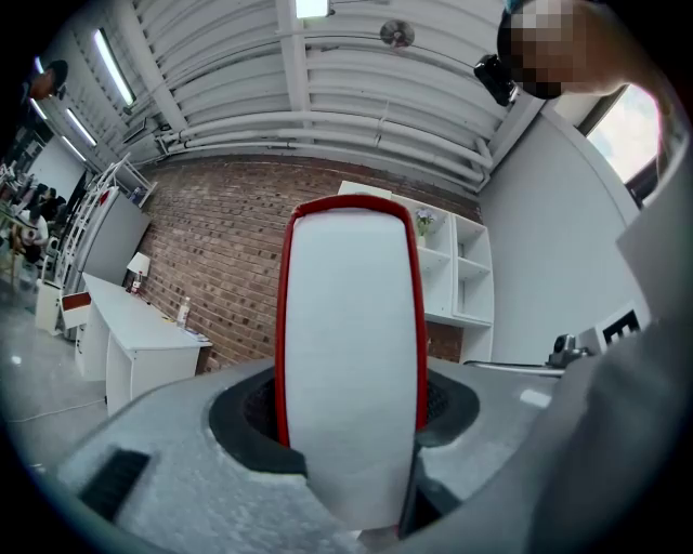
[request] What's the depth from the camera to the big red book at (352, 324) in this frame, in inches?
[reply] approximately 2.5 in
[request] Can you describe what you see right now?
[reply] A thick block of white pages in a red cover, apparently a book, is held upright in my gripper, in a room with a brick wall, white furniture and a white beamed ceiling, with a person close by on the right.
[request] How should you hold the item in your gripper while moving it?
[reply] Firmly by both covers, keeping it closed and upright.
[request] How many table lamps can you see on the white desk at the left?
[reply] One
